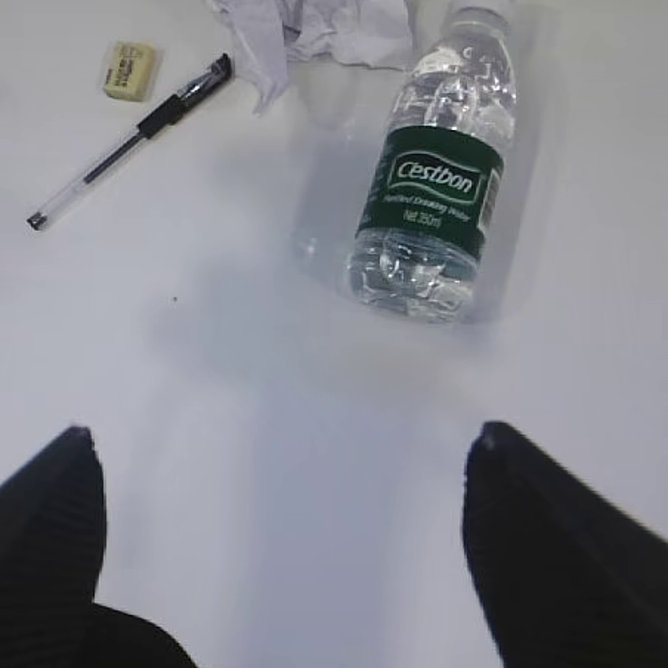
1. Across and up/down, how far is the small yellow eraser from where the TCP is pointing? Round it. Answer in a sentence.
Centering the claw on the small yellow eraser means moving it 8cm to the left and 2cm up.
2. Is the gripper lined up with the crumpled waste paper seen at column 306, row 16 to within 2.7cm? Answer yes or no.
no
3. How much reach is still needed along the approach axis to get level with the small yellow eraser? Round it. Answer in a sentence.
Projected onto the approach axis, the distance from the fingertips to the small yellow eraser comes to 34cm.
